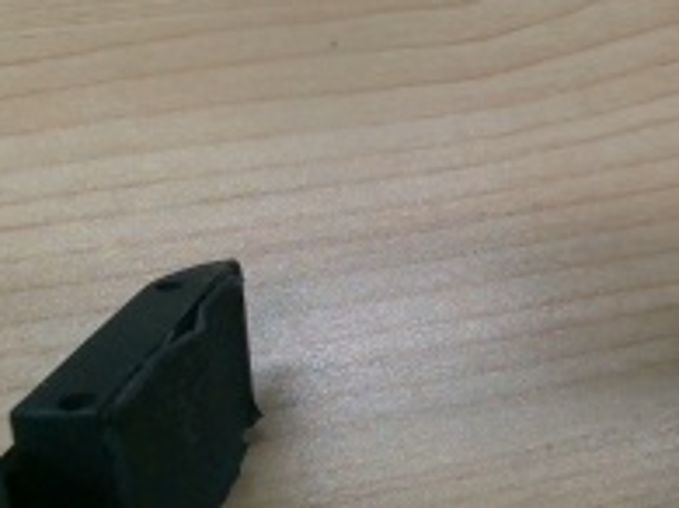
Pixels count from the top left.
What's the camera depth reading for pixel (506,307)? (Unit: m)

0.110

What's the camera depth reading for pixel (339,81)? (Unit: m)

0.136

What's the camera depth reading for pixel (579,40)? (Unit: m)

0.135

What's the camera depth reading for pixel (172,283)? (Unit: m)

0.086

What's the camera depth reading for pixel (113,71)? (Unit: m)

0.142

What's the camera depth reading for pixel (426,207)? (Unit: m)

0.120

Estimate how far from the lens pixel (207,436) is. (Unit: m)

0.081

